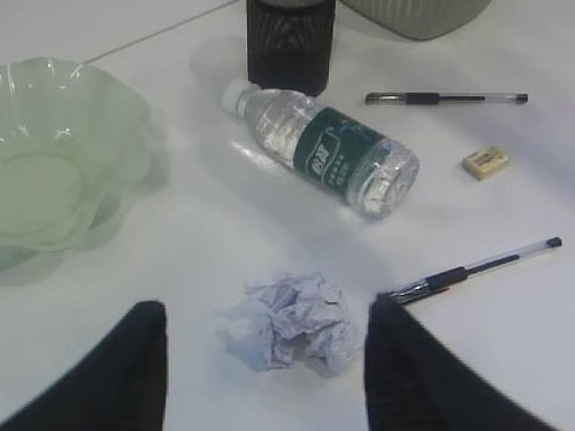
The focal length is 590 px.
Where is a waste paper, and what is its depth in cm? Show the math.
Pixel: (293, 323)
Opposite edges: (261, 336), (348, 314)
Apparent size = √((348 − 261)² + (336 − 314)²) = 90 px
Actual size ≈ 5.6 cm
Depth = focal length × actual size / apparent size = 590 × 5.6 / 90 = 36.7 cm
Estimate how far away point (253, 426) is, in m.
0.362
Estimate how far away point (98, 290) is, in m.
0.427
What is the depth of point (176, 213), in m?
0.475
